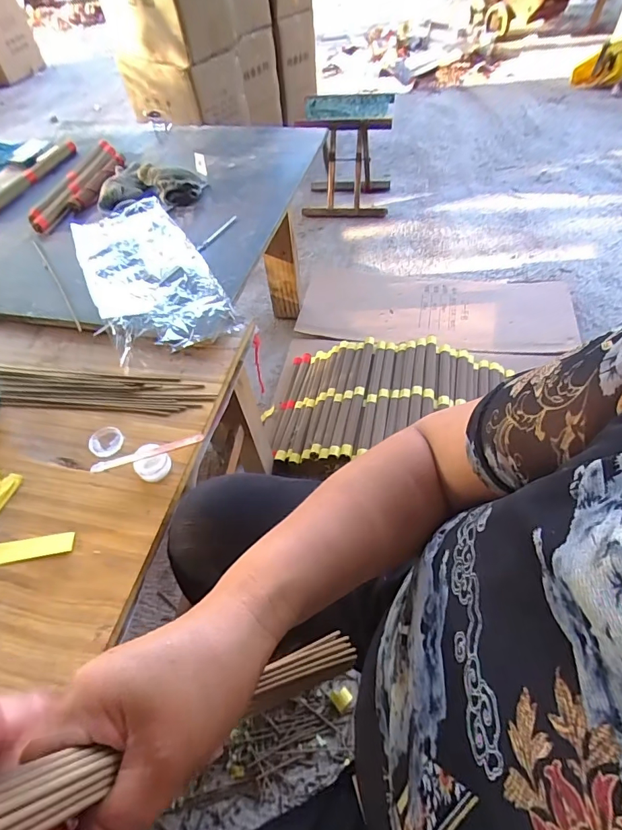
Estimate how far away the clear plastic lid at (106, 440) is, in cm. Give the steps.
Edge pixels: (88, 442), (124, 442)
True span ~ 4.2 cm
Span in pixels = 124 - 88 = 36 px
Focal length ~ 440 px
Distance = focal length * true span / span in pixels = 440 * 4.2 / 36 = 51.3 cm
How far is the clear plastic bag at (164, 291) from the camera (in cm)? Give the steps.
Edge pixels: (134, 202), (186, 348)
True span ~ 24.7 cm
Span in pixels = sqrt((186 - 134)**2 + (348 - 202)**2) = 155 px
Distance = focal length * true span / span in pixels = 440 * 24.7 / 155 = 70.1 cm
